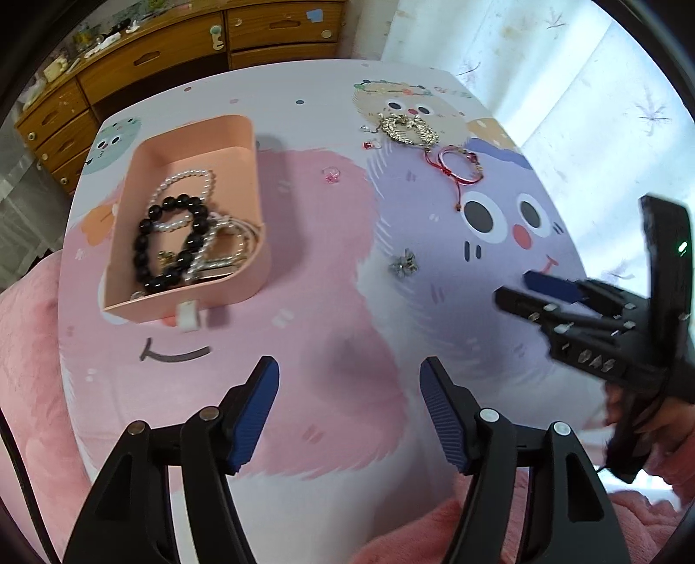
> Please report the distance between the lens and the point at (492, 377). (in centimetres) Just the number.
21.1
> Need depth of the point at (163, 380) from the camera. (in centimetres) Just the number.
16.9
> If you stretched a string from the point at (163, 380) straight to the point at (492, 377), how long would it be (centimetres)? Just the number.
28.3
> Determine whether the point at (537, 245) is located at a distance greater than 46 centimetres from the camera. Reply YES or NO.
NO
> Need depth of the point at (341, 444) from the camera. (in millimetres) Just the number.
179
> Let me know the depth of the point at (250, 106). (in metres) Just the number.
0.262
